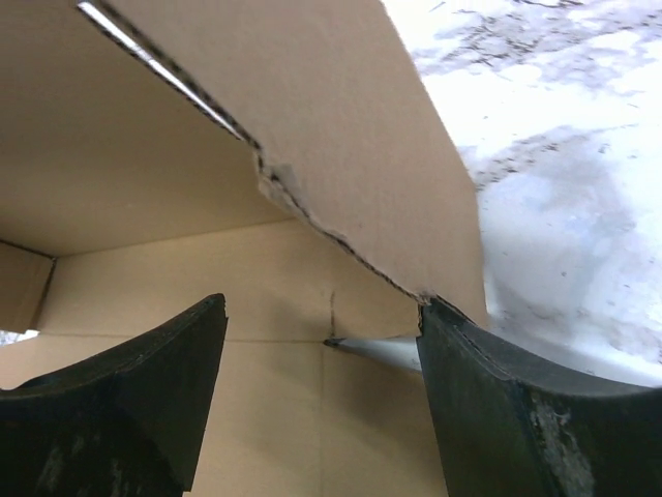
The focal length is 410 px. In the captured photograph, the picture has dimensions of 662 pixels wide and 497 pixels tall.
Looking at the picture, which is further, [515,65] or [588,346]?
[515,65]

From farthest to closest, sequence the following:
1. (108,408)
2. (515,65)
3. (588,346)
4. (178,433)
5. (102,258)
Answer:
(102,258) → (515,65) → (588,346) → (178,433) → (108,408)

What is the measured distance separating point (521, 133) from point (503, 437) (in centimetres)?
12.0

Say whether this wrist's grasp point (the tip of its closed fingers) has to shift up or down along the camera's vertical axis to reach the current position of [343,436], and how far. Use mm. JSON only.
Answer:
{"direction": "down", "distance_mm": 60}

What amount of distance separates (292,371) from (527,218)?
0.121 meters

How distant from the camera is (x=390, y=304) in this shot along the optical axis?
170 millimetres

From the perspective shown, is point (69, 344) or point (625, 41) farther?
point (69, 344)

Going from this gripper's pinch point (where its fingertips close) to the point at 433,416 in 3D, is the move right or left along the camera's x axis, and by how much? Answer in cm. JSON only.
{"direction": "right", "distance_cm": 3.6}

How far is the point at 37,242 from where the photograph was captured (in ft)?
0.873

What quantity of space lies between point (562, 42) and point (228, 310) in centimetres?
19.0

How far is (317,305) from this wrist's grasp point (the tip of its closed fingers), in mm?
40

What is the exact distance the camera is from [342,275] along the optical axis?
183 millimetres

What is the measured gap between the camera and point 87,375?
77 millimetres

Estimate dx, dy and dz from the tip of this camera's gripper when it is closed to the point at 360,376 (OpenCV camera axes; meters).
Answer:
(0.017, 0.034, 0.024)

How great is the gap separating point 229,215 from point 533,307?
5.48 inches

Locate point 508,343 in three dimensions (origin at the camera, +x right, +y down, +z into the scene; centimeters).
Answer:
(4.1, 2.2, 9.6)

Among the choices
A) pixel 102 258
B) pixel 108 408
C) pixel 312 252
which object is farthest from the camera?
pixel 102 258

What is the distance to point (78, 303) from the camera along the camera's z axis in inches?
10.94

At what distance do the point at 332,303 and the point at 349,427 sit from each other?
0.053 meters

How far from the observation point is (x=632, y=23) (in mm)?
139

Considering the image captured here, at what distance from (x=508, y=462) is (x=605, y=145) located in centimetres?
11.9

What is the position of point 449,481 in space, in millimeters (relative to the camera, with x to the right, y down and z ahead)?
(31, 61, 106)

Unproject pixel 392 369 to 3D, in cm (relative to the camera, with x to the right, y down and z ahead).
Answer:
(2.4, 4.8, 16.6)

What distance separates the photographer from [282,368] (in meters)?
0.193

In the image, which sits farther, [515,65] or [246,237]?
[246,237]

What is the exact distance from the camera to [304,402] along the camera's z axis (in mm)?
185

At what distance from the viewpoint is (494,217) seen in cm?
15.4
